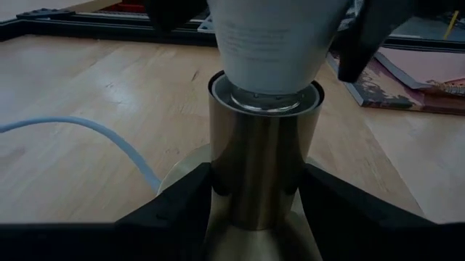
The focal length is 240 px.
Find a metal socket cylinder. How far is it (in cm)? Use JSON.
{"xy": [259, 141], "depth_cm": 7.8}
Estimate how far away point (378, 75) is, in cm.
28.2
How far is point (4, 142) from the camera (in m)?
0.167
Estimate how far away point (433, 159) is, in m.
0.175
